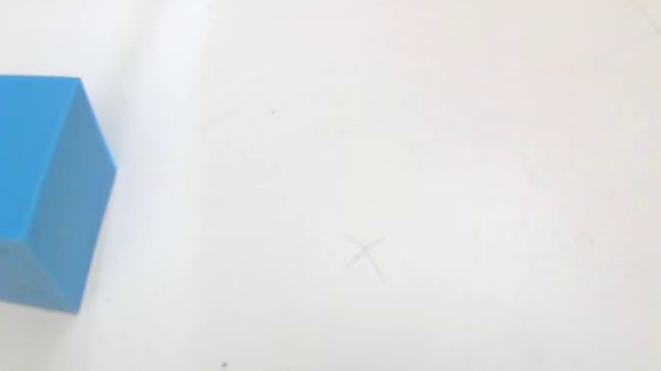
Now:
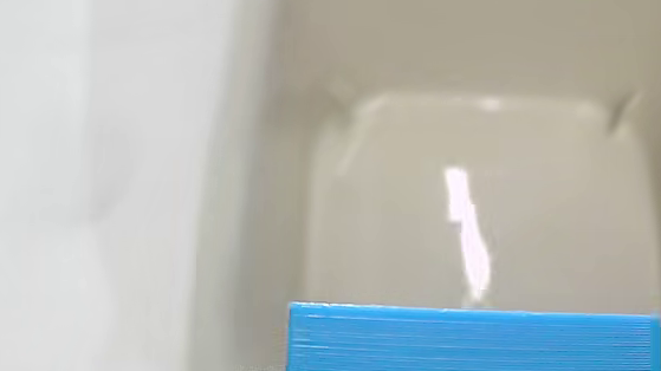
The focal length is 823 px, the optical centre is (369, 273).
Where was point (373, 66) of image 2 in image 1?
out of view
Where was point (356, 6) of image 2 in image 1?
out of view
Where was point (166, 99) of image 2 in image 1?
out of view
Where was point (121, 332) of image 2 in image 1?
out of view
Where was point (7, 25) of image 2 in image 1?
out of view
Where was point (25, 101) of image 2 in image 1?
out of view
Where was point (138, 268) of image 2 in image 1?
out of view
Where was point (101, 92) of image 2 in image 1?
out of view
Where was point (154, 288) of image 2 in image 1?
out of view
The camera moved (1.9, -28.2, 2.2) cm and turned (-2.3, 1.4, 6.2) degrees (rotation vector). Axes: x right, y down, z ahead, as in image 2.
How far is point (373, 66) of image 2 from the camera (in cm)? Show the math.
Match in image 1: out of view, so can't triangulate
Depth by eye ≈ 34.5 cm
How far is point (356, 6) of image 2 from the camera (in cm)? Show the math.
Match in image 1: out of view, so can't triangulate
Depth by eye ≈ 33.9 cm
